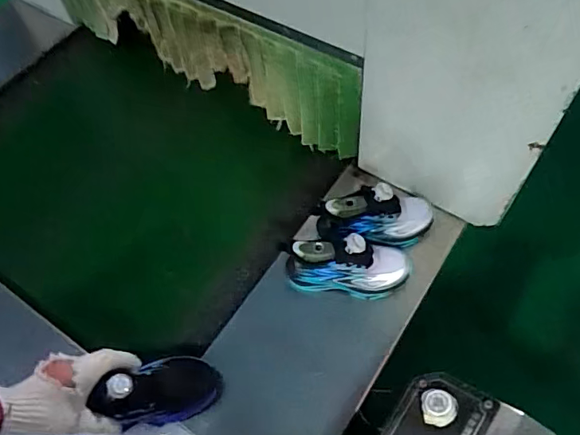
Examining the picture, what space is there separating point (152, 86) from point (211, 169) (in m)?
0.227

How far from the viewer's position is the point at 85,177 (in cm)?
114.8

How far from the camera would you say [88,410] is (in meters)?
0.614

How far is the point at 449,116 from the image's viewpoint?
2.176 feet

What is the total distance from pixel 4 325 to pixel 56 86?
644mm

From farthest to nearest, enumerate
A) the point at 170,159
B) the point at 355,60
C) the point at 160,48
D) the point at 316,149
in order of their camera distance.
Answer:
the point at 170,159 → the point at 160,48 → the point at 316,149 → the point at 355,60

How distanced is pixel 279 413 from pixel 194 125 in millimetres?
637

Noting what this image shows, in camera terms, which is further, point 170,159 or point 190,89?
point 170,159

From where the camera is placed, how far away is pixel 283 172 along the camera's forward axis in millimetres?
998

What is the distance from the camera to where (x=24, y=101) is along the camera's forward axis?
3.901 ft

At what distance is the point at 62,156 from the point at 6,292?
1.419 ft

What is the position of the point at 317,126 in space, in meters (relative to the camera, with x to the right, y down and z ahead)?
(0.050, -0.164, 0.862)

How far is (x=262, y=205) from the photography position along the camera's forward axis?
1.061 metres

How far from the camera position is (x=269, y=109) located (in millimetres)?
924

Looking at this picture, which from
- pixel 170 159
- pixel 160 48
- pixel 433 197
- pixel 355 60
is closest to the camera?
pixel 355 60

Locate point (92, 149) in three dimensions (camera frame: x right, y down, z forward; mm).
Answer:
(-468, -162, 1157)

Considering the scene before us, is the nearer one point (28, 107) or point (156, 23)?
point (156, 23)

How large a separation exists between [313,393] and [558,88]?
1.708ft

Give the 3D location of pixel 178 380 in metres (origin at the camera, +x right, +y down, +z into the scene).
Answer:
(-0.167, 0.243, 0.722)

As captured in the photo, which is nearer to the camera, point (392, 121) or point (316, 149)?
point (392, 121)

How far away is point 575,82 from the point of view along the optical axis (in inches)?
20.23

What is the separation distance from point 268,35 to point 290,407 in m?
0.581

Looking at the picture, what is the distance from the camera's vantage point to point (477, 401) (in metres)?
0.535
